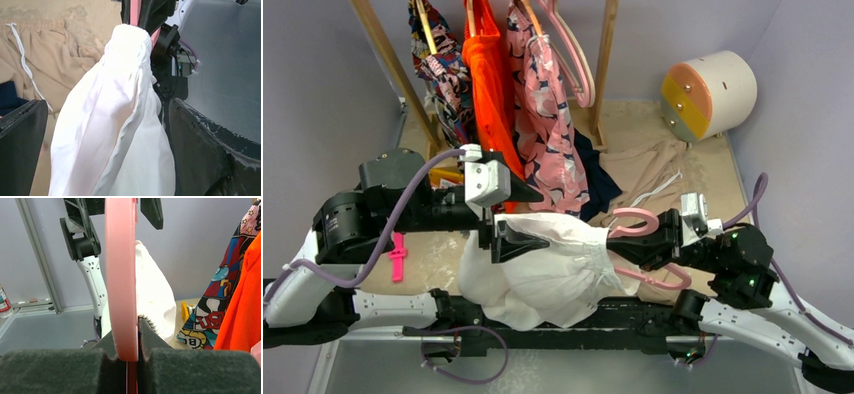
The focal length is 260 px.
[request] left/right distance from the fingertips to the shorts located at column 114, row 118
[reply] Right: 4 mm
